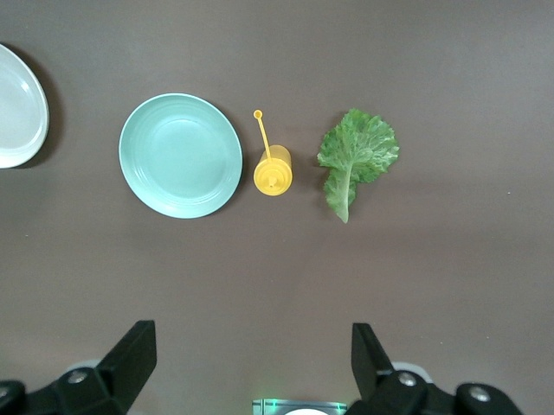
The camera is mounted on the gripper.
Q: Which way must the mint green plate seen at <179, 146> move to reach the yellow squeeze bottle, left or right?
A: Right.
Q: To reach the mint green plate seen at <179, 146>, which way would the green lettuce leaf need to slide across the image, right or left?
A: Left.
